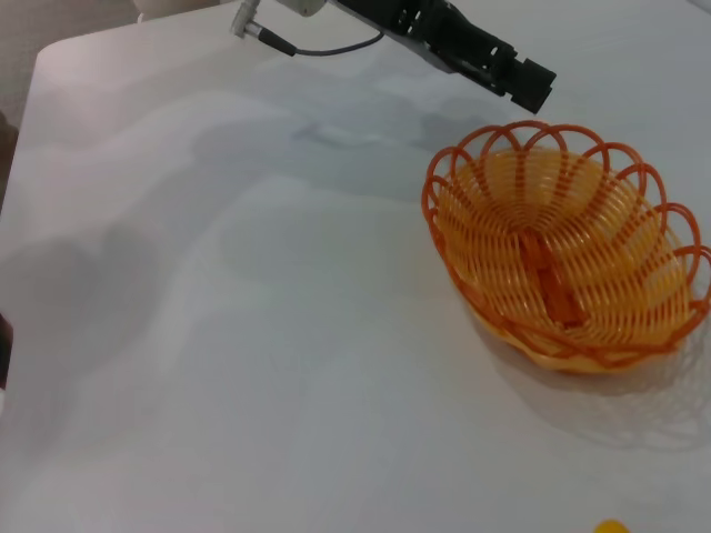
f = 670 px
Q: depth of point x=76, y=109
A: Around 58.8 cm.
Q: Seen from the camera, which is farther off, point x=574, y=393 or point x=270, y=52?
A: Point x=270, y=52.
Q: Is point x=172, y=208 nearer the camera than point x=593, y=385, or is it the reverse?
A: Point x=593, y=385.
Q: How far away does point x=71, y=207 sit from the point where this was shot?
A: Around 48.0 cm.
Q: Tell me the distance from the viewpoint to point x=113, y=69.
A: Around 63.8 cm.
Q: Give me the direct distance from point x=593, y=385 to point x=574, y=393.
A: Around 1.0 cm.
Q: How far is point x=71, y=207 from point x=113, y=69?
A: Around 21.5 cm.
